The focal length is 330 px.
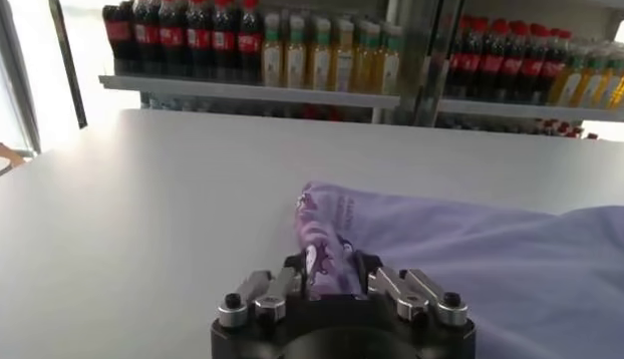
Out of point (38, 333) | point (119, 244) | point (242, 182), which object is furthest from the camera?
point (242, 182)

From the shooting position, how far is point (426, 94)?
953mm

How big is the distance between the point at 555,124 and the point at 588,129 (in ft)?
0.654

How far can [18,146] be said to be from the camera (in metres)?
1.721

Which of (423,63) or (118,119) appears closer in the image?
(118,119)

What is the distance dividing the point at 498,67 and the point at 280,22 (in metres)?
0.702

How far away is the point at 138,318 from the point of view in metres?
0.189

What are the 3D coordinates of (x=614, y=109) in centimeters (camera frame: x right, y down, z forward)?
(104.9, -24.1, 114.5)

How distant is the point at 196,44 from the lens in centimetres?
94.8

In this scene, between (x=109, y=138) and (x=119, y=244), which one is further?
(x=109, y=138)

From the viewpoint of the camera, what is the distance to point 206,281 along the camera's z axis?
21.9 cm

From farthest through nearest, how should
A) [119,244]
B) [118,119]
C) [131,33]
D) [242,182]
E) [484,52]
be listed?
[484,52]
[131,33]
[118,119]
[242,182]
[119,244]

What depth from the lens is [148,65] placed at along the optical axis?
38.11 inches

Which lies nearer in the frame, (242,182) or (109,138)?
(242,182)

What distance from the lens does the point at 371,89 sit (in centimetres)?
105.9

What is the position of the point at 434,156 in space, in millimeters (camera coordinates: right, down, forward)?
(164, -30, 442)

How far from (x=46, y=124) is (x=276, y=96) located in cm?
142.7

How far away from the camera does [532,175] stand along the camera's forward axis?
41.8 cm

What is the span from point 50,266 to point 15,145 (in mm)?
2056

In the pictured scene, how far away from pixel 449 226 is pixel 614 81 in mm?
1259

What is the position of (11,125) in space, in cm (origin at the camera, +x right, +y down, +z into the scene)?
(-152.3, -27.1, 166.4)

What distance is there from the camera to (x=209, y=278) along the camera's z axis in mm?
221

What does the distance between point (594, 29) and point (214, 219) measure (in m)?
1.796
